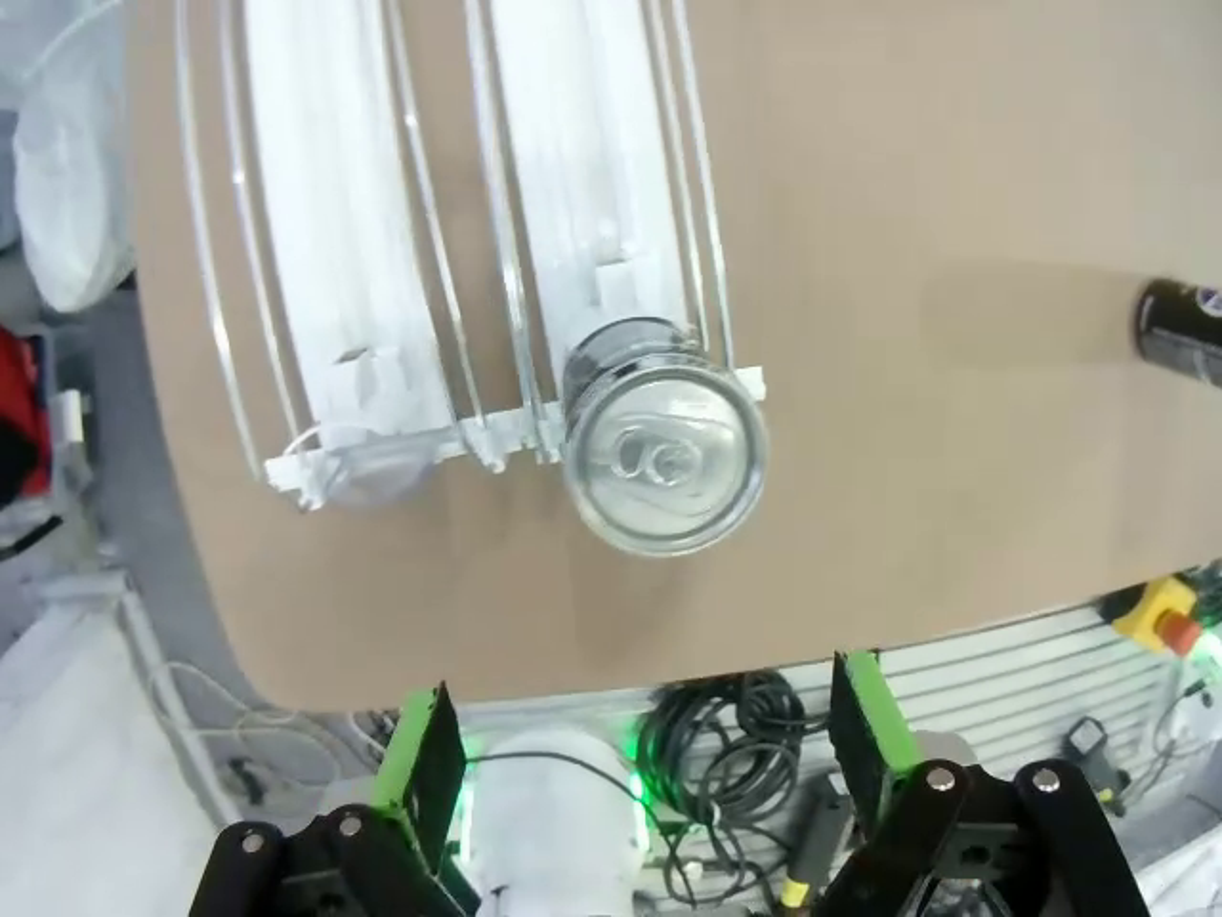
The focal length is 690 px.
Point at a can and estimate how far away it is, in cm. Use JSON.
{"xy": [663, 428], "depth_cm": 18.0}
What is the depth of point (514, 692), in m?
0.380
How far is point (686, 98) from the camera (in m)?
0.278
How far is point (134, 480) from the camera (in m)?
1.223
